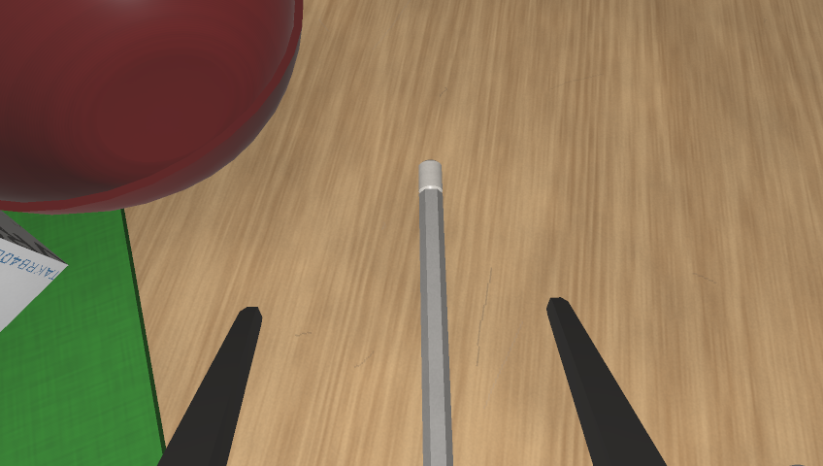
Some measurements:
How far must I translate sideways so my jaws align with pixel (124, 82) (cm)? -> Left 12.3 centimeters.
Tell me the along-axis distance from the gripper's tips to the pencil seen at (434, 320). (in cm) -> 1.4 centimeters.
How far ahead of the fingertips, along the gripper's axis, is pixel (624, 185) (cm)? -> 6.6 centimeters.
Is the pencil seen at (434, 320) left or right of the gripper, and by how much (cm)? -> Right 1.0 centimeters.
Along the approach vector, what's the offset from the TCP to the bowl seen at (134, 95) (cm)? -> 11.2 centimeters.
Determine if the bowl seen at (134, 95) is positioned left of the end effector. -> Yep.
